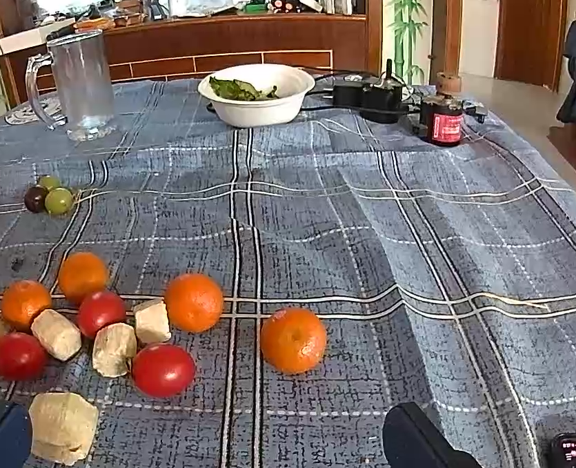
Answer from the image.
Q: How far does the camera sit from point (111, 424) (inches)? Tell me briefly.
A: Along the camera's viewing axis, point (111, 424) is 7.6 in out.
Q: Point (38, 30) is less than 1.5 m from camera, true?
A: Yes
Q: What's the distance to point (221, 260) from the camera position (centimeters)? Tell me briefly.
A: Point (221, 260) has a depth from the camera of 31.4 cm.
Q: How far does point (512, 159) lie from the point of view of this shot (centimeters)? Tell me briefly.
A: Looking through the camera, point (512, 159) is about 43.5 cm away.
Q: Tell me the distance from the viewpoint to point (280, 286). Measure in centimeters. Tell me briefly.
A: Relative to the camera, point (280, 286) sits at a depth of 29.2 cm.
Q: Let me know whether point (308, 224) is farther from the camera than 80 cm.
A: No
